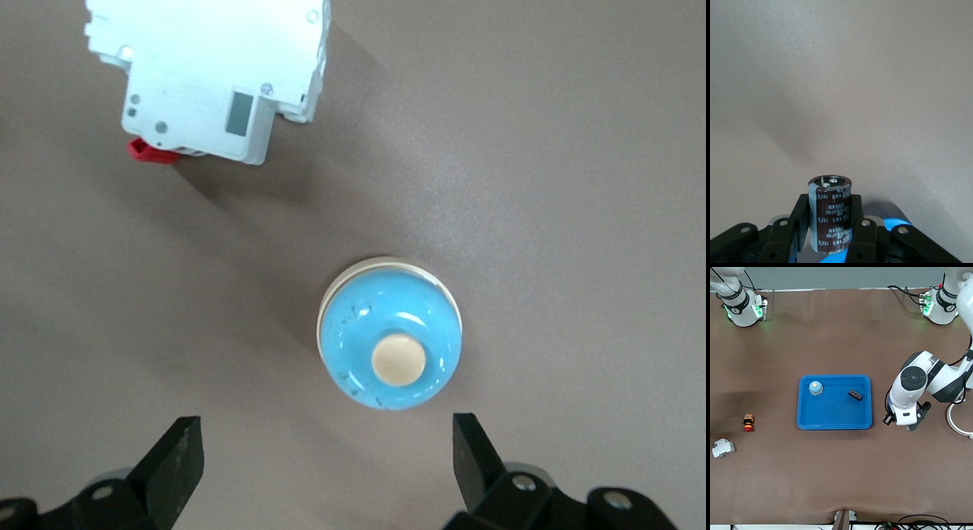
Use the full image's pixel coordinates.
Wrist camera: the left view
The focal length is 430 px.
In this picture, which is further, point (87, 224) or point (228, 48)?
point (87, 224)

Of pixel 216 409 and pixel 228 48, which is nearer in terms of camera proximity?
pixel 228 48

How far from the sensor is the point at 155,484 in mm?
115

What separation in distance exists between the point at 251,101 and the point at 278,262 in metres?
0.07

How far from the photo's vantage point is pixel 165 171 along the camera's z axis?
18.3 centimetres

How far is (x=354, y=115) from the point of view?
0.591 feet

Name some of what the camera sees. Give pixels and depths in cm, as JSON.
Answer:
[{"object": "bell", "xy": [388, 348], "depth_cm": 16.0}]

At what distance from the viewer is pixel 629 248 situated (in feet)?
0.63

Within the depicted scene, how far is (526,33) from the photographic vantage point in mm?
175

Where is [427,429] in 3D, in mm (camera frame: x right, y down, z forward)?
(35, 80, 207)

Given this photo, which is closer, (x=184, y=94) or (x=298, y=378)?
(x=184, y=94)

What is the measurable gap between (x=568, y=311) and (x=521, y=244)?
4.0 cm

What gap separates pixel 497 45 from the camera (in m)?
0.18

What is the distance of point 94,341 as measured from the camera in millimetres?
196

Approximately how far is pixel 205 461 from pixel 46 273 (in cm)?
11.5

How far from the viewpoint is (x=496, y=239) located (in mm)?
191

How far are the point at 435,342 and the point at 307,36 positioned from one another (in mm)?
120

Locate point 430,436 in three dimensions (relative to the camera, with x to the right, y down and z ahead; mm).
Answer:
(37, 83, 208)
